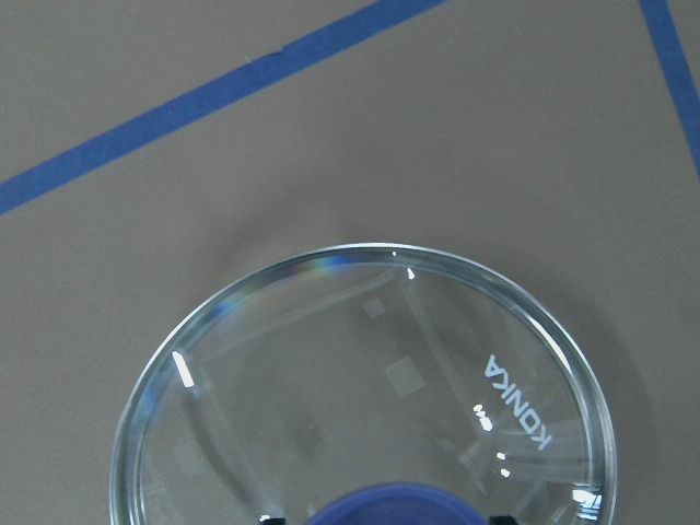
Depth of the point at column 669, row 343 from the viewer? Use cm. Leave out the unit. 21.5
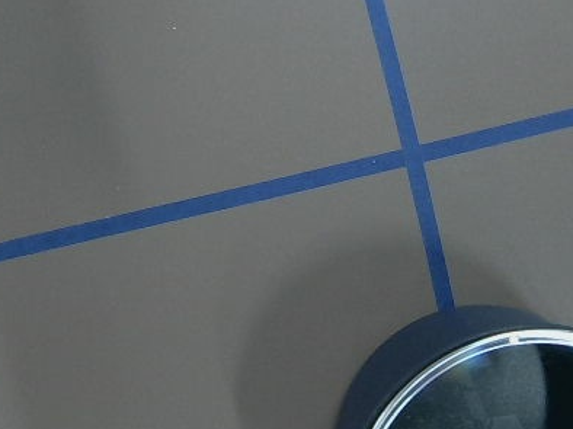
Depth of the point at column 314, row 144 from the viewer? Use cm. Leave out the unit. 37.5
